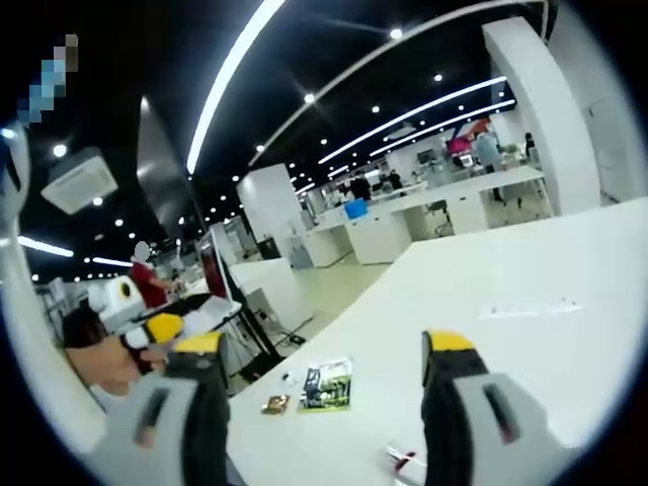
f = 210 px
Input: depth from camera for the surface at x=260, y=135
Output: approx. 334.5 centimetres
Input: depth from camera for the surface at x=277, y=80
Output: approx. 207.7 centimetres
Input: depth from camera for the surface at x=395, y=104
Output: approx. 365.8 centimetres
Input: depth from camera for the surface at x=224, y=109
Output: approx. 223.4 centimetres
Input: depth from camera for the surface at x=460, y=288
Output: approx. 52.3 centimetres
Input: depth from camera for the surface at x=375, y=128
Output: approx. 458.6 centimetres
